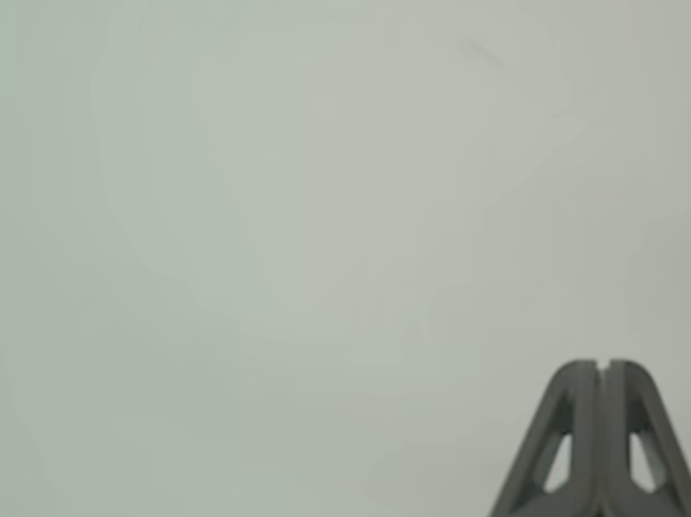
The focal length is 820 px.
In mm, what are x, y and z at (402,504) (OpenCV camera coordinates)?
(44, 210, 694)

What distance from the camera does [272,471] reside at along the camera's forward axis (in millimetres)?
700

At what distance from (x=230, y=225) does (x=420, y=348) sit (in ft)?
0.523

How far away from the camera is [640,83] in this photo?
53.0cm

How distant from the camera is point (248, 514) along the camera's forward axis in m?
0.720

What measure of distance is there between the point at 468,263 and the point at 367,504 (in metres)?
0.239

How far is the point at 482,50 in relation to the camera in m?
0.543

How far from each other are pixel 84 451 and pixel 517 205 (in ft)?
1.307

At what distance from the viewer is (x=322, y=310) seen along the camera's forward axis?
0.635 m

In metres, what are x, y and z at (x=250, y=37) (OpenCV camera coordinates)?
(-0.055, -0.139, 0.569)

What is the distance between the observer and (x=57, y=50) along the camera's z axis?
1.949 feet

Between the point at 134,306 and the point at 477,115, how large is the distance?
288 millimetres

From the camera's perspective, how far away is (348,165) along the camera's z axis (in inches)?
23.21

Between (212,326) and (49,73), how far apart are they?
0.640 ft

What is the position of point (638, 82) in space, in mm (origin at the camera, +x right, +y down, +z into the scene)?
(193, -123, 530)

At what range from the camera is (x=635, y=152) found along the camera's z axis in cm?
54.7

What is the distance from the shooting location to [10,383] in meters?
0.700
